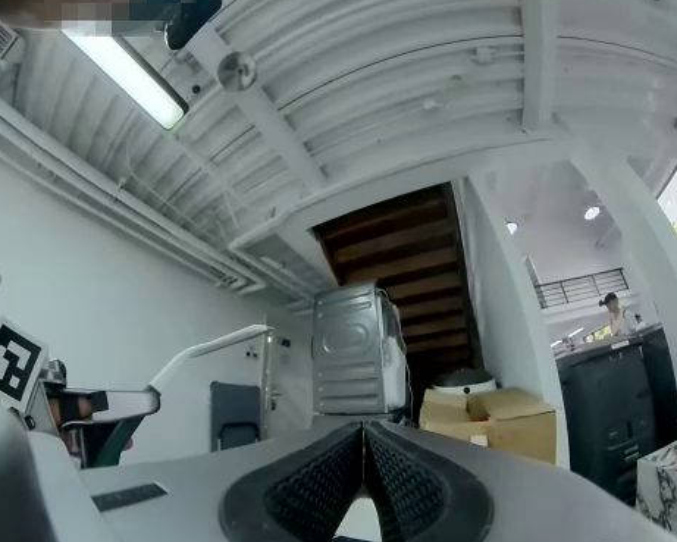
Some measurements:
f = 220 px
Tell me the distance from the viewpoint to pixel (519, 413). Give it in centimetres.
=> About 54.8 cm from the camera.
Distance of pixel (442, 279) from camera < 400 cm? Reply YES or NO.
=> YES
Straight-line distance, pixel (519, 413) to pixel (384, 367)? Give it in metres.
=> That's roughly 0.733 m.
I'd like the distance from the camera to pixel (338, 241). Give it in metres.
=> The depth is 2.142 m.
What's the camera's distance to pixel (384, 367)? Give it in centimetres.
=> Pixel (384, 367) sits about 115.3 cm away.
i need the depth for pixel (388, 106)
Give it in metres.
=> Maybe 1.326 m.
